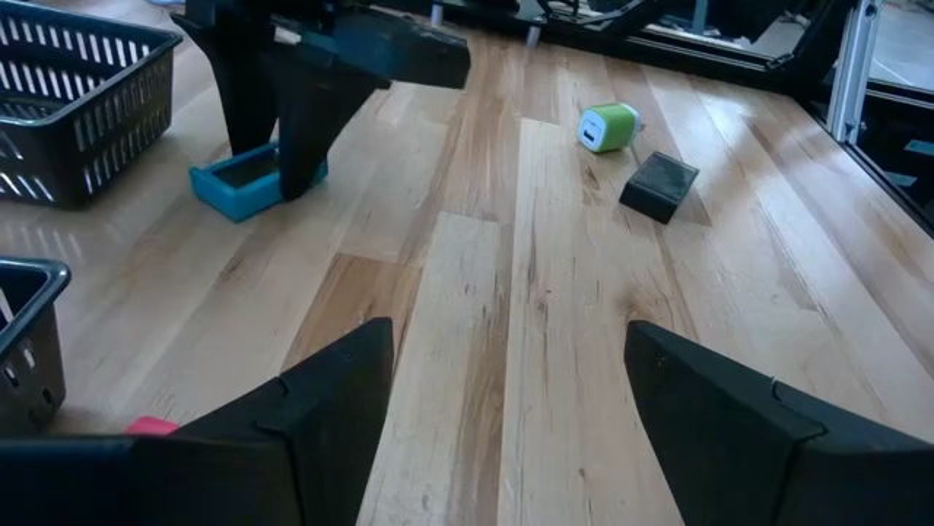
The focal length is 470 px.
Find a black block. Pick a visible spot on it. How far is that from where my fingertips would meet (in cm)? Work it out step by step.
Where the fingertips would meet: at (513, 349), depth ≈ 11.0 cm
Black block: at (657, 189), depth ≈ 30.2 cm
Ahead = object depth - fingertip depth = 30.2 - 11.0 = 19.2 cm
Right of the fingertips ≈ 11.0 cm
Down from the fingertips ≈ -6.9 cm
Total distance = sqrt(ahead^2 + right^2 + down^2) = sqrt(19.2^2 + 11.0^2 + (-6.9)^2) = 23.2 cm
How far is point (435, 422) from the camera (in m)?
0.178
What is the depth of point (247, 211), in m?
0.240
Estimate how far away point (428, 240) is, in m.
0.253
